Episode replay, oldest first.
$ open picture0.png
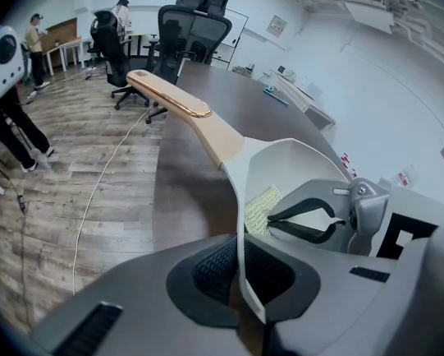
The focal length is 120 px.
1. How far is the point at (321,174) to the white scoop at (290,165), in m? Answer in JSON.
{"answer_m": 0.085}
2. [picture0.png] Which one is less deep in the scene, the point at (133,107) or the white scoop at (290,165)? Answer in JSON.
{"answer": "white scoop at (290,165)"}
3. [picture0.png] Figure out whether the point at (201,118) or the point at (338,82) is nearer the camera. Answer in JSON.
{"answer": "point at (201,118)"}
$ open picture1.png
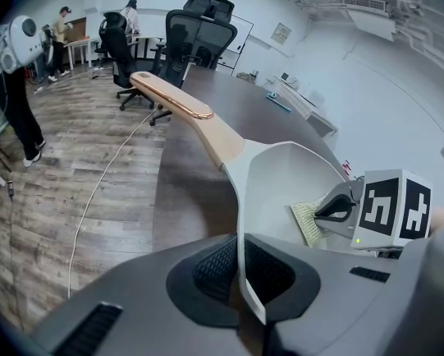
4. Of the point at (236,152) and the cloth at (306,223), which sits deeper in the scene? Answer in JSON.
{"answer": "cloth at (306,223)"}
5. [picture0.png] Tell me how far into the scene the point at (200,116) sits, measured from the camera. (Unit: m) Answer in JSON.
{"answer_m": 0.130}
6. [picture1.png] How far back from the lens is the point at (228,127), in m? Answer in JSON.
{"answer_m": 0.141}
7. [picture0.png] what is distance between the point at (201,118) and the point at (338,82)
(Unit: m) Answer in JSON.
{"answer_m": 3.454}
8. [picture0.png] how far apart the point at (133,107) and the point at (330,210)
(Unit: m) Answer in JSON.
{"answer_m": 2.030}
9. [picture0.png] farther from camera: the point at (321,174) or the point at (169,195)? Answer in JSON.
{"answer": "point at (321,174)"}
